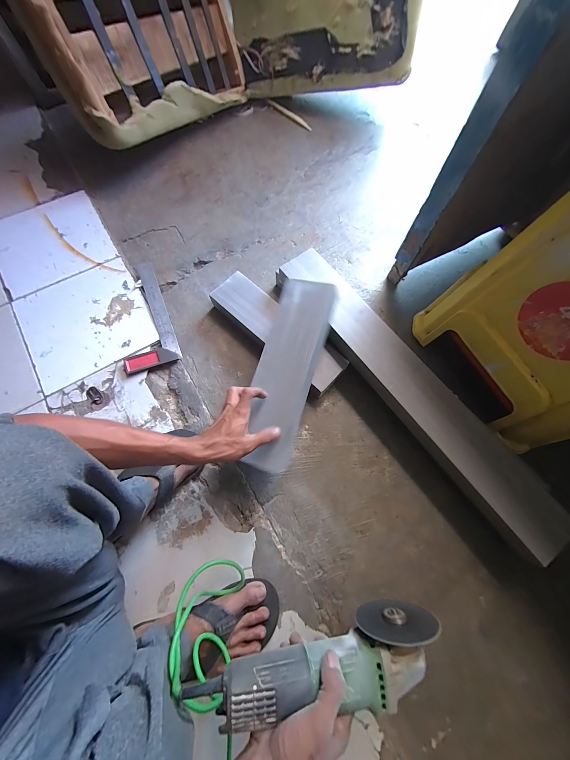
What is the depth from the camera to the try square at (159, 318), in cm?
69.5
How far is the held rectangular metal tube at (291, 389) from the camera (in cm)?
52.7
